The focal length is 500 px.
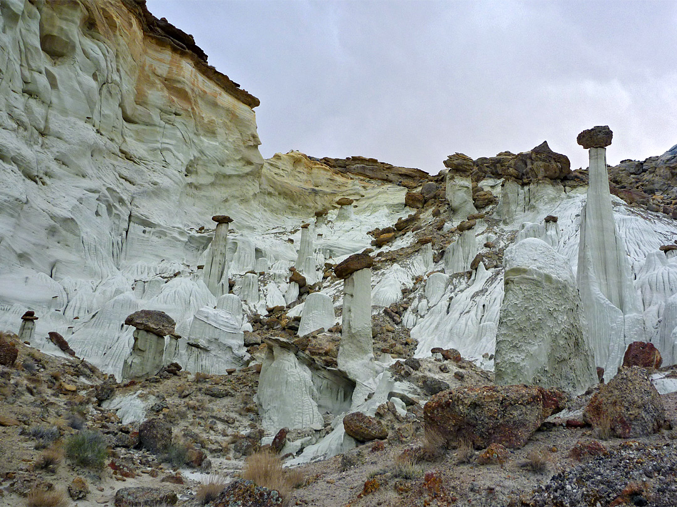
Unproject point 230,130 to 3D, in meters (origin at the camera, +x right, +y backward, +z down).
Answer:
(-10.34, -48.50, -11.85)

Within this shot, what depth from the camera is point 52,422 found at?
10.5 m

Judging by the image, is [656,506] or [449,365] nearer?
[656,506]

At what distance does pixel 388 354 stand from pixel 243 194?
34.2 m

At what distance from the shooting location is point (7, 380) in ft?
38.5

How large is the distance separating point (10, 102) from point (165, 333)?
1917 centimetres

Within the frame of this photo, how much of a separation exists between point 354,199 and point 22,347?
145 feet

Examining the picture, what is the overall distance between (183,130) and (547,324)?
40859mm

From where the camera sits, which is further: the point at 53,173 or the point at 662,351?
the point at 53,173

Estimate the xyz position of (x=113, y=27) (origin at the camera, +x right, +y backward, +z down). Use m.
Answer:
(-17.26, -38.72, -17.36)

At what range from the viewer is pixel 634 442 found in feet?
16.1

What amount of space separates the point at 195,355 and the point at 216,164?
2910 centimetres

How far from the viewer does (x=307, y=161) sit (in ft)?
203

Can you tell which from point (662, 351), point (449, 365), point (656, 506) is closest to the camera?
point (656, 506)

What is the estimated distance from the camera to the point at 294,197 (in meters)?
54.7

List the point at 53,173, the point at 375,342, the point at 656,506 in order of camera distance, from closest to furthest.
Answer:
the point at 656,506, the point at 375,342, the point at 53,173

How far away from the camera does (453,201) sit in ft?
132

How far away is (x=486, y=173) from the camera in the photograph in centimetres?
4634

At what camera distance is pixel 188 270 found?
3641 cm

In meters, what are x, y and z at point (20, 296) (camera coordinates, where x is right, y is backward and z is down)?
(-15.18, -24.06, 2.05)

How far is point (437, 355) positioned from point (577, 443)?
14.6 metres

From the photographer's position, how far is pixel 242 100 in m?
51.6
